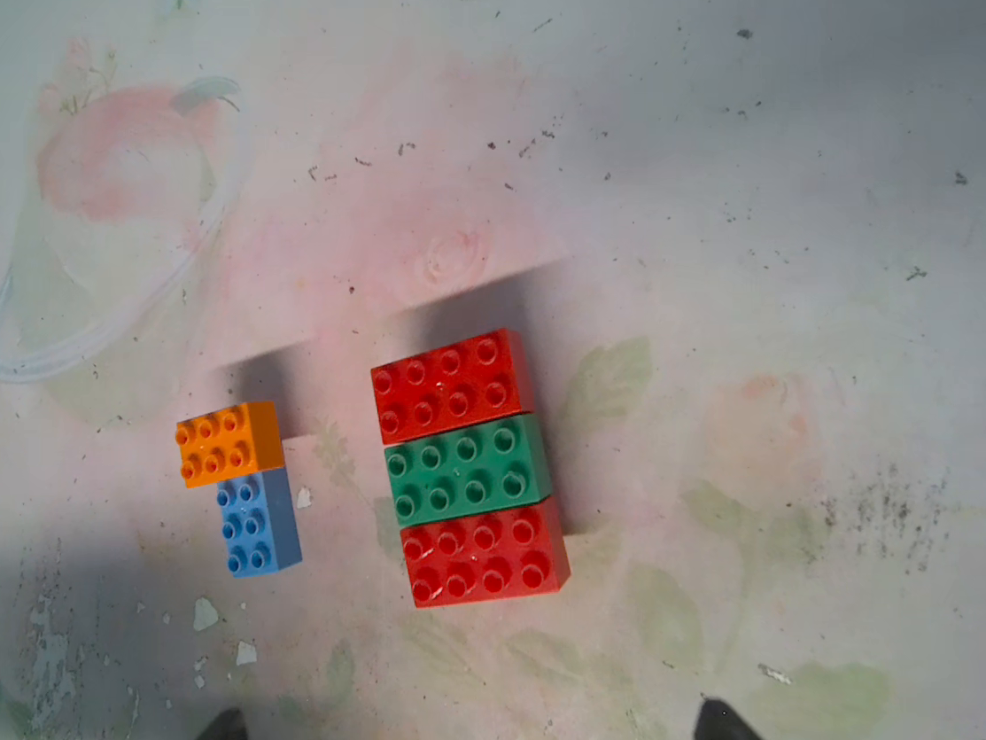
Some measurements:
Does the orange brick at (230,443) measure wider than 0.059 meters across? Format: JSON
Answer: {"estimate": false}
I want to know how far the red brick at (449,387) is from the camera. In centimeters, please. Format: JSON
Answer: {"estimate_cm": 24.5}
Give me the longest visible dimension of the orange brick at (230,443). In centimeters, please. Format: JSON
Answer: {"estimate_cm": 5.2}
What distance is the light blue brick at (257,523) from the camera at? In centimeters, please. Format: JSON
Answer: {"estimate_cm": 30.4}
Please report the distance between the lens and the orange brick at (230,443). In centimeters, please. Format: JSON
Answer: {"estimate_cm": 29.4}
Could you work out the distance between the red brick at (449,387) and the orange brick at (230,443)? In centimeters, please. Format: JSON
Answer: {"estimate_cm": 12.1}
